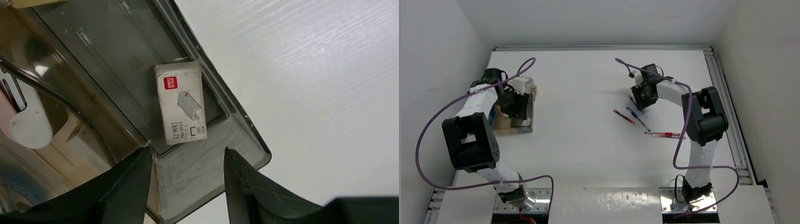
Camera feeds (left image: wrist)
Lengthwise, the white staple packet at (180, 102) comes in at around 0.054 meters.
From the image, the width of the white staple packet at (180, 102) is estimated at 0.029 meters.
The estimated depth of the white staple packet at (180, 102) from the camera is 0.191 meters.
